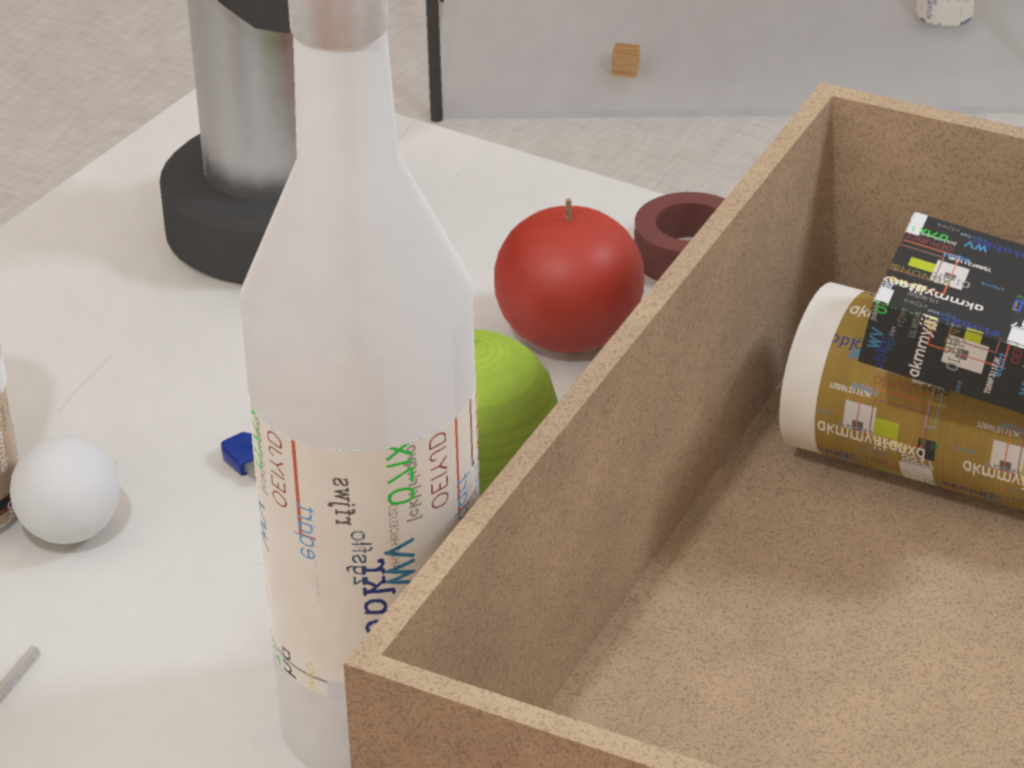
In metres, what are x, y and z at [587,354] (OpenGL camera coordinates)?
(0.033, 0.013, -1.160)

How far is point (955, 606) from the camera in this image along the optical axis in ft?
3.333

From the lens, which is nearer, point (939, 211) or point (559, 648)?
point (559, 648)

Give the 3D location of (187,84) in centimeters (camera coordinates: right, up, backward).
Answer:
(-34.8, 32.1, -285.3)

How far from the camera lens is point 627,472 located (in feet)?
3.242

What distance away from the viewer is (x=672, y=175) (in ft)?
8.809

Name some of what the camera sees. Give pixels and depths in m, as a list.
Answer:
- ball [64,489]: 1.033 m

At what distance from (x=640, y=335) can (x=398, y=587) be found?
0.454 feet

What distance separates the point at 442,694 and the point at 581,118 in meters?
2.008

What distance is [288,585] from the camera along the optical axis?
0.907 meters

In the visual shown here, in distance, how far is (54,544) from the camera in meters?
1.061

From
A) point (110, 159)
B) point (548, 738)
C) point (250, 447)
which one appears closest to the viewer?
point (548, 738)

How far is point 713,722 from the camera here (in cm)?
96.6

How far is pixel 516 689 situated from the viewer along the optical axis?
3.085 ft

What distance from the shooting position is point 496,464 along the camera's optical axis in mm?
1048

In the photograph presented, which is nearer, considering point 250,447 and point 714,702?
point 714,702

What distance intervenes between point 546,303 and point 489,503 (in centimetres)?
25.3

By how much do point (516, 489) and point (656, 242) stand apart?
0.327 metres
